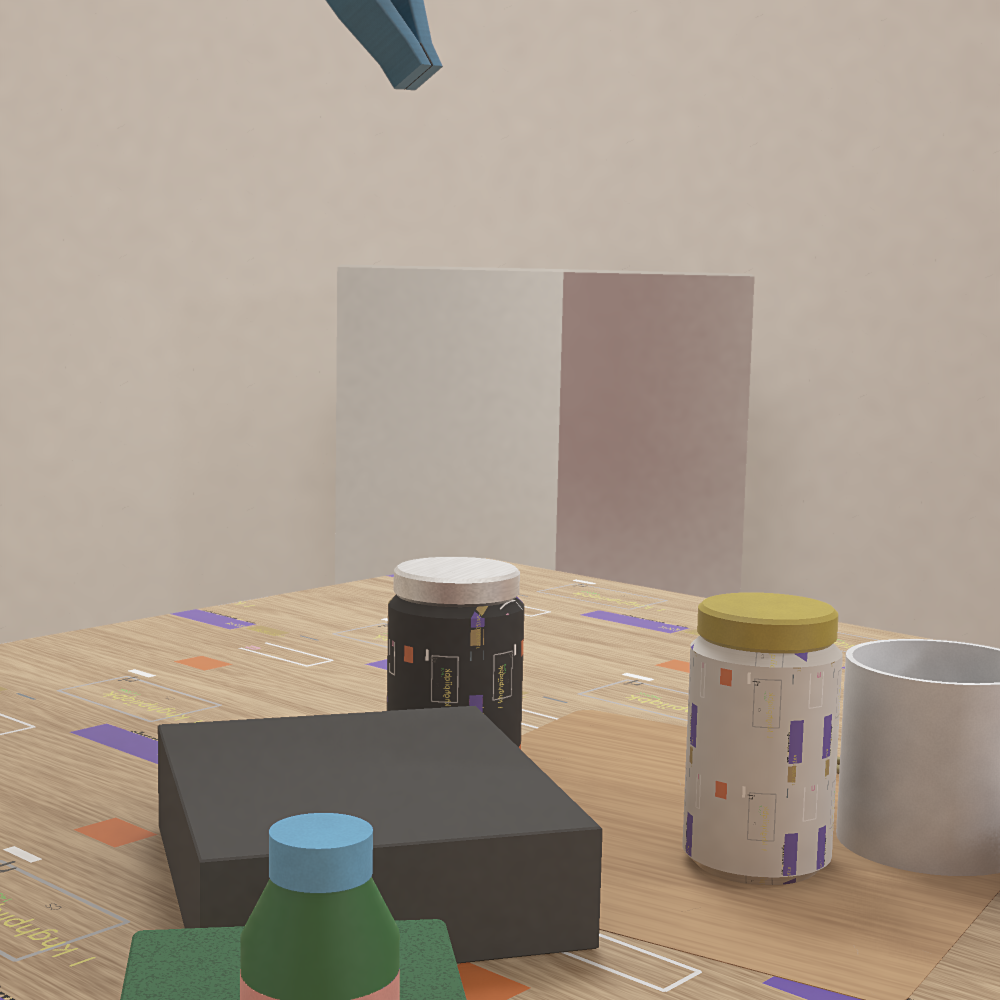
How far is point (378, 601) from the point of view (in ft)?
4.216

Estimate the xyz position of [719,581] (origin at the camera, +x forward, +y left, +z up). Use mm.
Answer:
(2635, -362, -134)

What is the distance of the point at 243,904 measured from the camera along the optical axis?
1.926 feet

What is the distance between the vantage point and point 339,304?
100.77 inches

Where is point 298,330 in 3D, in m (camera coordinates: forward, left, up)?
(3.164, 0.399, 0.336)

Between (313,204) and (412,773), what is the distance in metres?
2.564

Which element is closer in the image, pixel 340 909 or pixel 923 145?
pixel 340 909

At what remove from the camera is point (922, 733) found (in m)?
0.713

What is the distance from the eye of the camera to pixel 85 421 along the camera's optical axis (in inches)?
124.44

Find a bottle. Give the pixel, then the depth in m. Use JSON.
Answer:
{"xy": [320, 917], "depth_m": 0.449}

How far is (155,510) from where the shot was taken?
10.484ft

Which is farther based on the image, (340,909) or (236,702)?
(236,702)

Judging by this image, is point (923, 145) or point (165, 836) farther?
point (923, 145)

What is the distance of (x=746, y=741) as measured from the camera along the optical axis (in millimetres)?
689

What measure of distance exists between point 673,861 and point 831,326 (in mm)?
2629

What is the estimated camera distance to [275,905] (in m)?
0.454

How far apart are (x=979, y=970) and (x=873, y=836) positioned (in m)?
0.116

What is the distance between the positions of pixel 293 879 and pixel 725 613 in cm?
29.4
